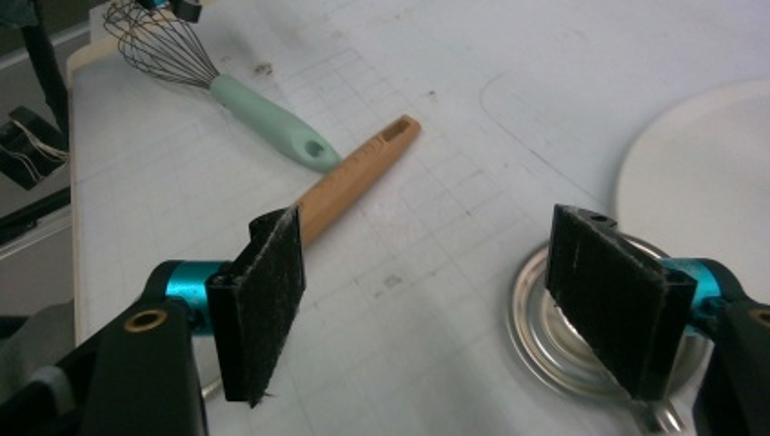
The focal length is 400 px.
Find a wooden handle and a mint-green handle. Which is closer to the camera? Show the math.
Wooden handle: at (349, 180), depth ~ 22.0 cm
Mint-green handle: at (276, 124), depth ~ 25.7 cm
Comparison: 22.0 < 25.7
Answer: wooden handle
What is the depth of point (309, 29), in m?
0.37
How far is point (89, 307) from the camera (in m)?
0.23
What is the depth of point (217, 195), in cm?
26.2
